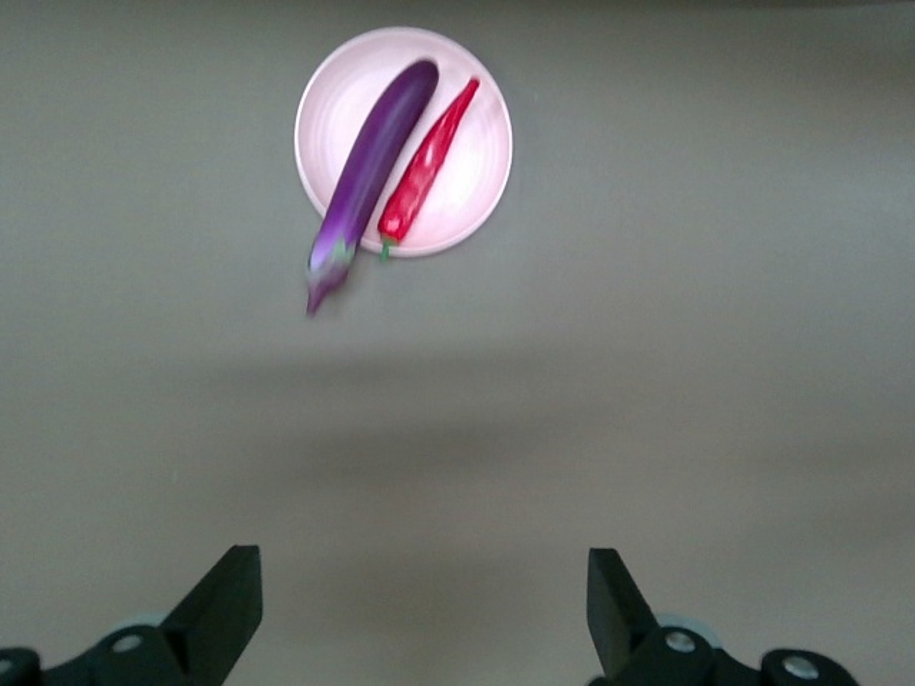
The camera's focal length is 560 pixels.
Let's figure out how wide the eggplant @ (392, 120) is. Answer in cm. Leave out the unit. 3.6
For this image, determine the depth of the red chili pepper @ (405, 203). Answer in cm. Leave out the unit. 50.0
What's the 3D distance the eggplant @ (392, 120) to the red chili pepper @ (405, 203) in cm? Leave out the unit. 7.1
